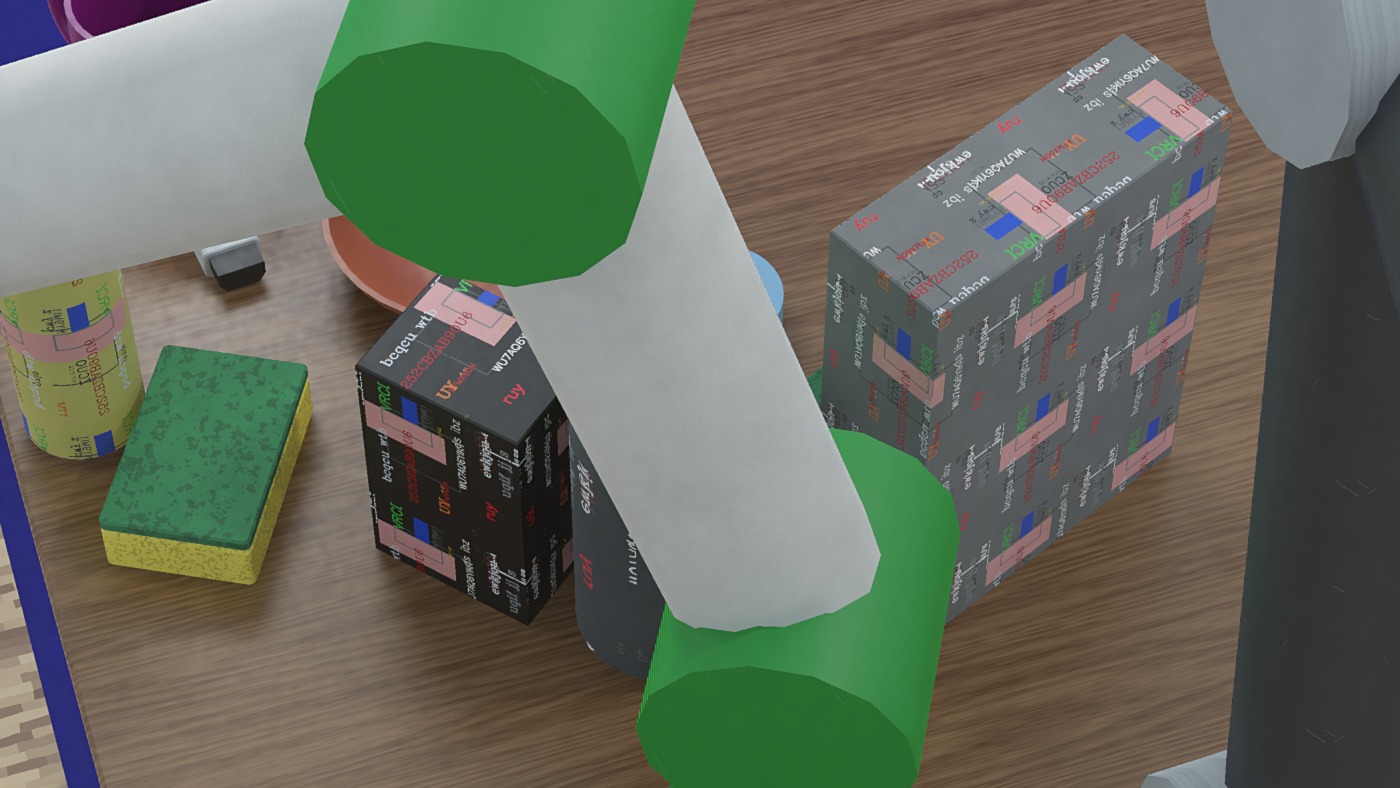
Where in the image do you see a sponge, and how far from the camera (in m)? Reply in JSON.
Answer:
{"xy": [207, 464], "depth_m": 1.381}

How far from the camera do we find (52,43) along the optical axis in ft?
6.121

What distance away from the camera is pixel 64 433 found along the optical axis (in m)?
1.401

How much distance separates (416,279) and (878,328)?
1.038 feet

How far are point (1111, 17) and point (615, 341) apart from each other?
0.685m

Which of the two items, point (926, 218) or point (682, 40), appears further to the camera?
point (926, 218)

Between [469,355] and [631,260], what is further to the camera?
[469,355]

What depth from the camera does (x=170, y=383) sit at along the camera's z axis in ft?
4.622

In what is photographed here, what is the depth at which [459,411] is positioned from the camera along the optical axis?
128.3cm

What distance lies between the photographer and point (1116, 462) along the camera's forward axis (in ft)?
4.560

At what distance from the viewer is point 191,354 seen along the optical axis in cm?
141.9

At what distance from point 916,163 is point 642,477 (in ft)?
1.786

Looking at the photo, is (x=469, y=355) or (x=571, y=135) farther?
(x=469, y=355)

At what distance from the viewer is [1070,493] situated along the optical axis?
137.6 cm

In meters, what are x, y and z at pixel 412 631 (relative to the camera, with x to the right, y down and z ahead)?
(-0.119, 0.098, 1.364)

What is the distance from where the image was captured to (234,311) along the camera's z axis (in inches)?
58.09

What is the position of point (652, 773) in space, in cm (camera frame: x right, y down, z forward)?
(-1.9, 15.2, 132.0)

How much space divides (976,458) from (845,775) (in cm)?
22.6
